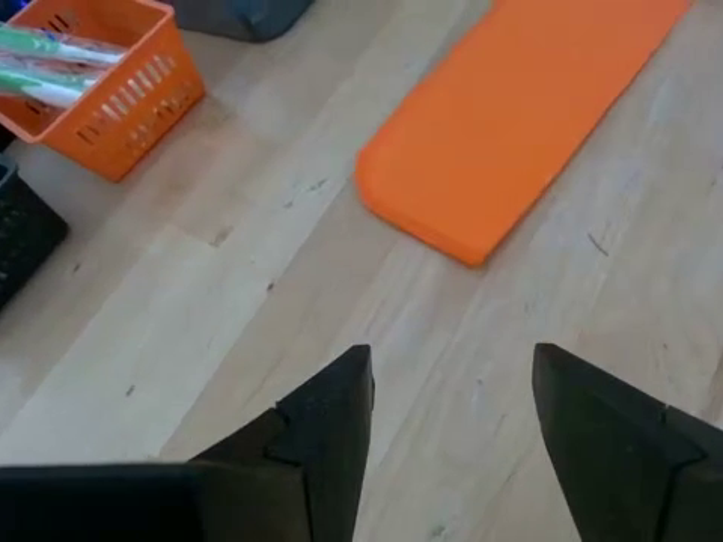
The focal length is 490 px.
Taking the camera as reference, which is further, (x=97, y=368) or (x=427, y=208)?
(x=97, y=368)

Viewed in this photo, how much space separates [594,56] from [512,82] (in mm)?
43

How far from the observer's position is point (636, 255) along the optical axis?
0.620 ft

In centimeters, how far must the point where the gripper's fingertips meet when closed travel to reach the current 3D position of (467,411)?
8.7

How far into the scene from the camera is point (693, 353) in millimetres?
165

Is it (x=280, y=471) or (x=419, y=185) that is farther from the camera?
(x=419, y=185)

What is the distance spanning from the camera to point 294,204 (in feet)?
0.879

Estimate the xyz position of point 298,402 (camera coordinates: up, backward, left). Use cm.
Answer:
(-2.1, -7.8, 1.0)

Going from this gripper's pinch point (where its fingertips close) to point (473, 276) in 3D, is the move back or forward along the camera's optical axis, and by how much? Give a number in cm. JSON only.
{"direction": "forward", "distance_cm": 10.2}

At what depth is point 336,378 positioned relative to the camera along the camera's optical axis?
0.087 m

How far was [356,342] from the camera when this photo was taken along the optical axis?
21.6cm

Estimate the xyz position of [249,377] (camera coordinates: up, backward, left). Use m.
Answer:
(-0.048, -0.227, 0.051)

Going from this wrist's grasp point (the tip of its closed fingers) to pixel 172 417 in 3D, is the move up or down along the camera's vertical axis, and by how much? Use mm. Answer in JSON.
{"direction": "down", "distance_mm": 47}

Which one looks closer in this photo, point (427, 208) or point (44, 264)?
point (427, 208)

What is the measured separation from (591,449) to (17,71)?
37.6 cm

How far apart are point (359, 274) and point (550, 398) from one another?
146 millimetres

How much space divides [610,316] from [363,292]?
106 mm

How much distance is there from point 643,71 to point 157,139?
0.959 feet

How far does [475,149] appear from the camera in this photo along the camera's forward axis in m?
0.239

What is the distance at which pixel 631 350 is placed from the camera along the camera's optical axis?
0.568 feet

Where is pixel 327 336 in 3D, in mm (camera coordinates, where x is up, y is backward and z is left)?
(-30, -222, 15)

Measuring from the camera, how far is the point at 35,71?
0.318 m

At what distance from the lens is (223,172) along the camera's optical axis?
11.82 inches

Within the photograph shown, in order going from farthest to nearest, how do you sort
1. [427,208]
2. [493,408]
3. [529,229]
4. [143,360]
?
[143,360]
[427,208]
[529,229]
[493,408]

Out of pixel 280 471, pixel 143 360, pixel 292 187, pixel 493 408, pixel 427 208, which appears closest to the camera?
pixel 280 471

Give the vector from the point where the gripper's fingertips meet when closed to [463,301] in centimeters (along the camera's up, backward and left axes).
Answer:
(0.7, -9.9, -2.4)

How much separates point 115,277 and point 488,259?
21.0 cm
